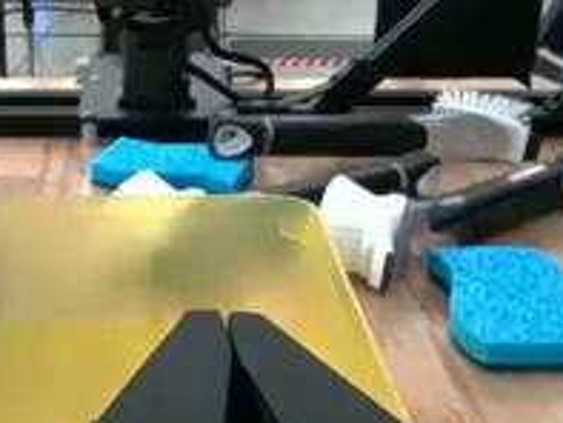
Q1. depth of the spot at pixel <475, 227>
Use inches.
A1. about 24.8 inches

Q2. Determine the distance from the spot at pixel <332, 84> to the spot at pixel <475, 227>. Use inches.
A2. about 9.7 inches

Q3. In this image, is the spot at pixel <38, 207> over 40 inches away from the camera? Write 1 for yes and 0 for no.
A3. 0

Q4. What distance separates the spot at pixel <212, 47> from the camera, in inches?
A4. about 31.5 inches

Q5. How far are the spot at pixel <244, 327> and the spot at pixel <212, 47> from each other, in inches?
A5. about 28.2 inches

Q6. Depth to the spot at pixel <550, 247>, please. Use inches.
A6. about 24.7 inches

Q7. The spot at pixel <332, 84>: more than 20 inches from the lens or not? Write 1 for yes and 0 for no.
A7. 1

